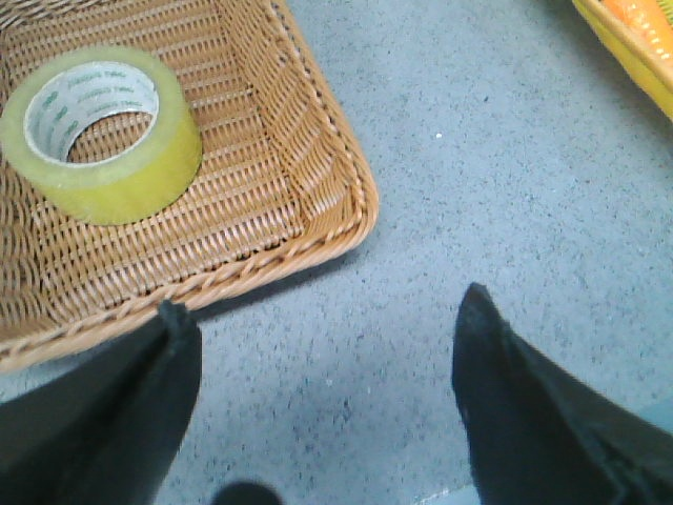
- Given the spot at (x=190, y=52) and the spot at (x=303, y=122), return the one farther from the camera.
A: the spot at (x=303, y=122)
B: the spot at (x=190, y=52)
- B
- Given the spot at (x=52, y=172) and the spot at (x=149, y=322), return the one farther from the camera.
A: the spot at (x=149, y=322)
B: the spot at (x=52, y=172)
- B
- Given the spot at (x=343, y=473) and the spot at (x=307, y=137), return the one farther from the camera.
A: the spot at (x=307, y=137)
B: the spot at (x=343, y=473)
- A
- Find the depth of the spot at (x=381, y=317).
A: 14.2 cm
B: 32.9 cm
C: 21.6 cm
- B
